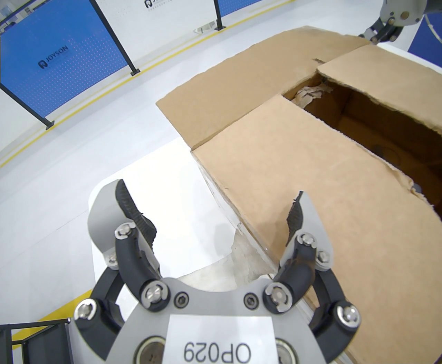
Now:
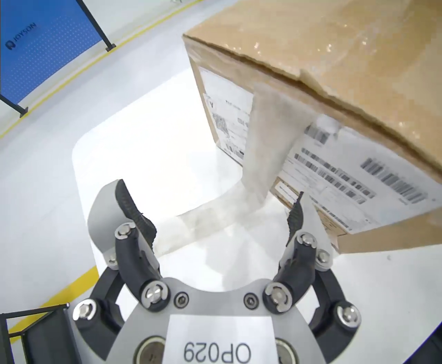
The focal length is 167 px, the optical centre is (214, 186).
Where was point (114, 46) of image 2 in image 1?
[138, 71]
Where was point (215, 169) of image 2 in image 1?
[213, 235]
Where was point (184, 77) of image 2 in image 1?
hidden
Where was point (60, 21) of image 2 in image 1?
[90, 45]
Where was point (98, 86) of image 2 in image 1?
[121, 108]
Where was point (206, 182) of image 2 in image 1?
[204, 248]
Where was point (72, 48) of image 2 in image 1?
[100, 70]
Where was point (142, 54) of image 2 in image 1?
[163, 80]
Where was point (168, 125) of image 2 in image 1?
[175, 182]
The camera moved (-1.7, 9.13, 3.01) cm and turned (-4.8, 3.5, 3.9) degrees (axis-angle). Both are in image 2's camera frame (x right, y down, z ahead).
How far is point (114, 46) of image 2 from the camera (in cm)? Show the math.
Match in image 1: (138, 71)
Lens distortion: too large to triangulate
Estimated depth ≈ 199.5 cm
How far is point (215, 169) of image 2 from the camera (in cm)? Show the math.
Match in image 1: (213, 235)
Lens distortion: small
Without the rotation = (213, 235) rotated by (4.8, -3.5, -3.9) degrees = (206, 221)
Shift in y = 221 − 169 = 52 px
Pixels from centre = 221 − 186 = 35 px
Depth = (focal length × move down − pixels from centre × move ahead) / shift = (167 × 9.13 − 35 × 3.01) / 52 = (1524.71 − 105.35) / 52 = 1419.36 / 52 = 27.3 cm
